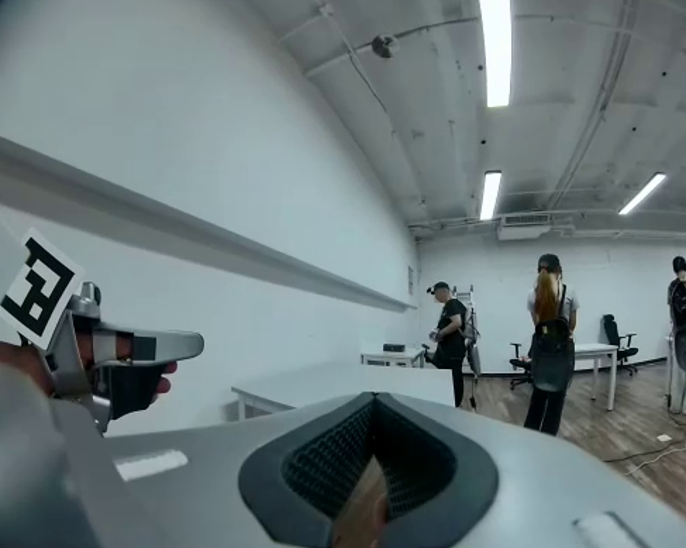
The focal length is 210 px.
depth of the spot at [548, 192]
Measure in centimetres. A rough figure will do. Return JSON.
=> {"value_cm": 249}
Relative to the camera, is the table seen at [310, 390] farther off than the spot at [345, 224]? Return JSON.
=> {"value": false}
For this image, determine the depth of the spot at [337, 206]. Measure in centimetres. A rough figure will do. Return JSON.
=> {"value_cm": 181}
